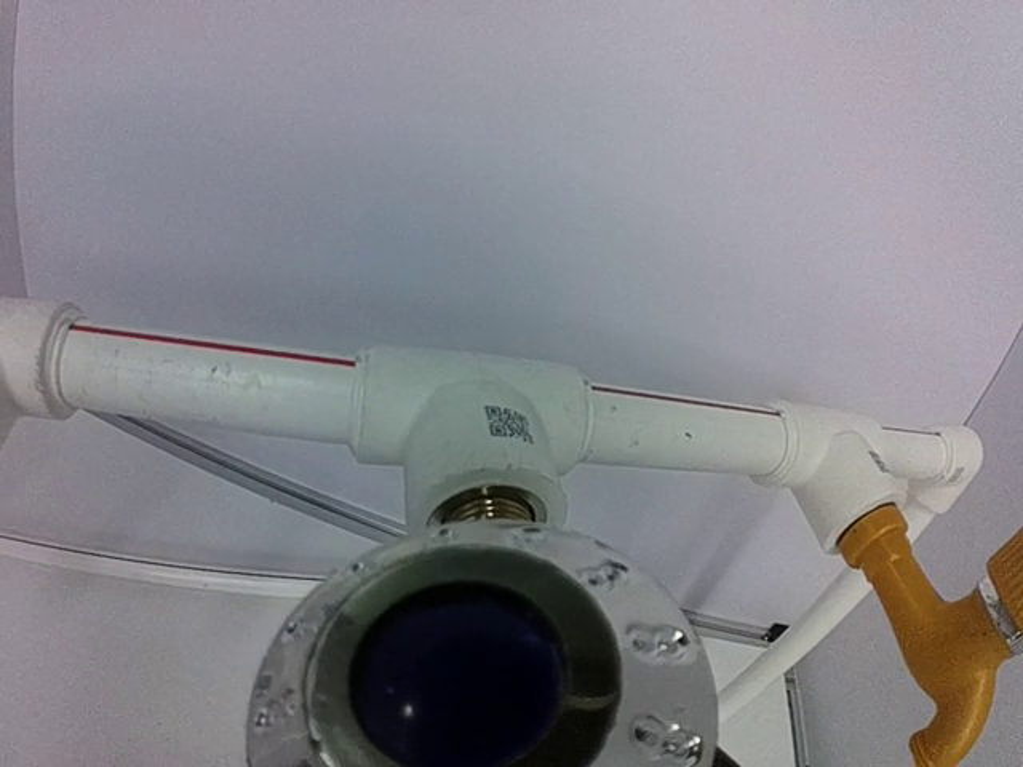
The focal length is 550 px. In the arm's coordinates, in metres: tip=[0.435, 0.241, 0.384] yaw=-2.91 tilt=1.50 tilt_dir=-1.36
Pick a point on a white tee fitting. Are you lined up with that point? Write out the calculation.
White tee fitting: at (472, 424)
Spot straight below the gripper: below the image
Gap right in the image ≈ -0.012 m
Gap up in the image ≈ 0.057 m
Image right, in the arm's axes = (cos(yaw), sin(yaw)) = (cos(-2.91), sin(-2.91)) = (-0.973, -0.230)
Image up, in the arm's axes = (-sin(yaw), cos(yaw)) = (0.230, -0.973)
Move = gap right * image right + gap up * image up = -0.012 * (-0.973, -0.230) + 0.057 * (0.230, -0.973) = (0.025, -0.053) m
Target = tip + move = (0.435, 0.241) + (0.025, -0.053) = (0.460, 0.188) m
Length of the move = sqrt(0.025^2 + (-0.053)^2) = 0.059 m
Lined up (within 0.02 m)? 0.059 >= 0.02, so no
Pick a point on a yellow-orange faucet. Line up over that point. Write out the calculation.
Yellow-orange faucet: at (943, 639)
Spot straight below the gripper: below the image
Gap right in the image ≈ 0.149 m
Gap up in the image ≈ 0.010 m
Image right, in the arm's axes = (cos(yaw), sin(yaw)) = (cos(-2.91), sin(-2.91)) = (-0.973, -0.230)
Image up, in the arm's axes = (-sin(yaw), cos(yaw)) = (0.230, -0.973)
Move = gap right * image right + gap up * image up = 0.149 * (-0.973, -0.230) + 0.010 * (0.230, -0.973) = (-0.143, -0.044) m
Target = tip + move = (0.435, 0.241) + (-0.143, -0.044) = (0.292, 0.197) m
Length of the move = sqrt((-0.143)^2 + (-0.044)^2) = 0.150 m
Lined up to begin with (within 0.02 m)? 0.150 >= 0.02, so no
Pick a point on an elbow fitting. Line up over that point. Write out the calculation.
Elbow fitting: at (958, 456)
Spot straight below the gripper: below the image
Gap right in the image ≈ 0.237 m
Gap up in the image ≈ 0.109 m
Image right, in the arm's axes = (cos(yaw), sin(yaw)) = (cos(-2.91), sin(-2.91)) = (-0.973, -0.230)
Image up, in the arm's axes = (-sin(yaw), cos(yaw)) = (0.230, -0.973)
Move = gap right * image right + gap up * image up = 0.237 * (-0.973, -0.230) + 0.109 * (0.230, -0.973) = (-0.206, -0.161) m
Target = tip + move = (0.435, 0.241) + (-0.206, -0.161) = (0.229, 0.080) m
Length of the move = sqrt((-0.206)^2 + (-0.161)^2) = 0.261 m
Lined up to begin with (within 0.02 m)? 0.261 >= 0.02, so no
